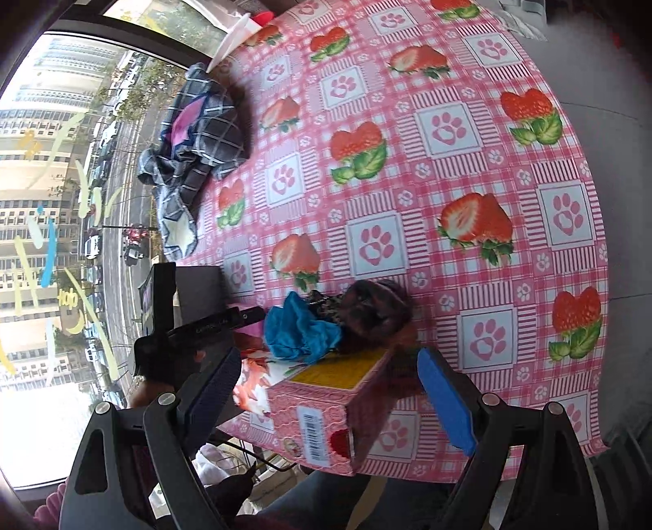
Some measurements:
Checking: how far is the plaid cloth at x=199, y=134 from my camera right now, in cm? 35.0 cm.
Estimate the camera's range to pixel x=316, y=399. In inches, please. 6.7 in.
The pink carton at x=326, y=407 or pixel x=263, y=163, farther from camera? Pixel x=263, y=163.
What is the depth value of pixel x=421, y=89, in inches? 9.7 in.
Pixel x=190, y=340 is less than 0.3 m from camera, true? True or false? True.
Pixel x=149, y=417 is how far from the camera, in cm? 5.7 cm.
